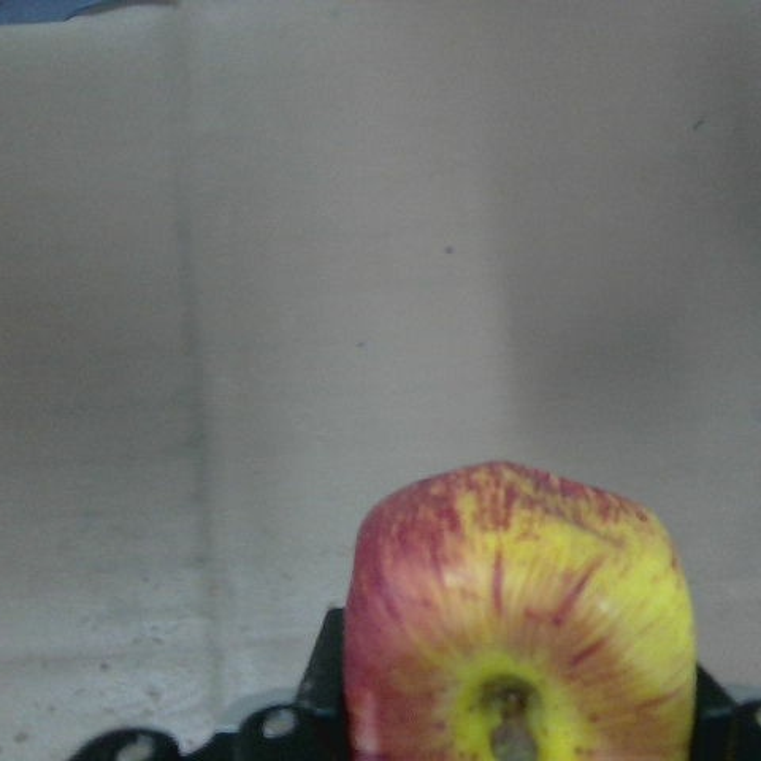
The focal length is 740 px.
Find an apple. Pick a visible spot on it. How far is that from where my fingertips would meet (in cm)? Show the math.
Where the fingertips would meet: pixel (489, 647), depth: about 16.0 cm
Apple: pixel (517, 614), depth: about 12.6 cm
Forward = object depth - fingertip depth = 12.6 - 16.0 = -3.4 cm
Right of the fingertips: about 0.2 cm
Down from the fingertips: about -1.8 cm
Total distance = sqrt(forward^2 + right^2 + down^2) = sqrt((-3.4)^2 + 0.2^2 + (-1.8)^2) = 3.9 cm
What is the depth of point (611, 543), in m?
0.13
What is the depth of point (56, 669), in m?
0.27
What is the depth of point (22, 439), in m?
0.27
